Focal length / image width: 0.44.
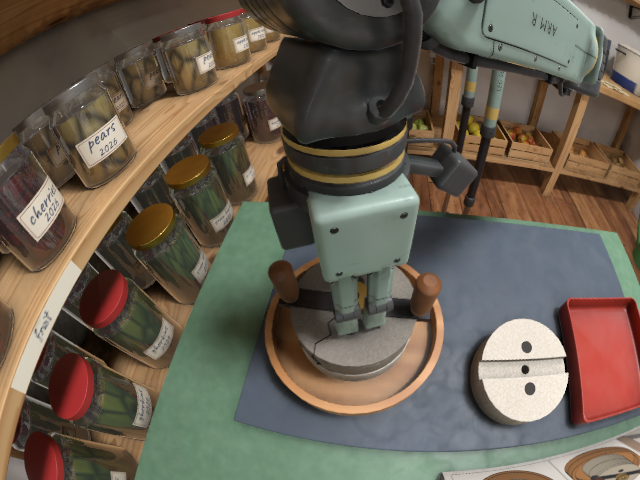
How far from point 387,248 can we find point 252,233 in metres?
0.380

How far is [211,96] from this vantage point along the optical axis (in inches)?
15.86

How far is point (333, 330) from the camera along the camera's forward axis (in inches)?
10.36

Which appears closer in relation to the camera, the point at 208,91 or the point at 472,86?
the point at 208,91

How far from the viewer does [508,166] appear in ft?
5.619

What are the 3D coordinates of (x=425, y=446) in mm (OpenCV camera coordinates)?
(117, 228, 242)

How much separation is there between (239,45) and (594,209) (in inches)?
91.38

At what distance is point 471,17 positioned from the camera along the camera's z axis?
0.085m

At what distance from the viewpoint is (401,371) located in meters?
0.287

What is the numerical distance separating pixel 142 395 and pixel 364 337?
1.095 feet

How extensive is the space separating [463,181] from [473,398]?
0.264m

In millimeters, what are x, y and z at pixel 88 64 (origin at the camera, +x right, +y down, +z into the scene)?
(-485, -367, 373)

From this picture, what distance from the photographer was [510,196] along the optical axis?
1.519 metres

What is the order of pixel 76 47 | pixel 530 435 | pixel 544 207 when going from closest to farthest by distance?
pixel 530 435, pixel 76 47, pixel 544 207

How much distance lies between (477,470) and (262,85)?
3.036 ft

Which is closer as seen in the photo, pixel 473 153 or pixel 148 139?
pixel 148 139

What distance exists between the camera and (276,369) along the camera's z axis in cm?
28.7

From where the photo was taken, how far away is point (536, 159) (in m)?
1.352

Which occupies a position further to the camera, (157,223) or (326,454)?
(157,223)

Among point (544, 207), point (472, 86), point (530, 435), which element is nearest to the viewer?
point (530, 435)

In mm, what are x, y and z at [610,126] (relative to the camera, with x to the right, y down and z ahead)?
(2411, -942, 1331)

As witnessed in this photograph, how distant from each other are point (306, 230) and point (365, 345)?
0.143 meters

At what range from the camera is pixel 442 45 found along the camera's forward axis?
10.6cm
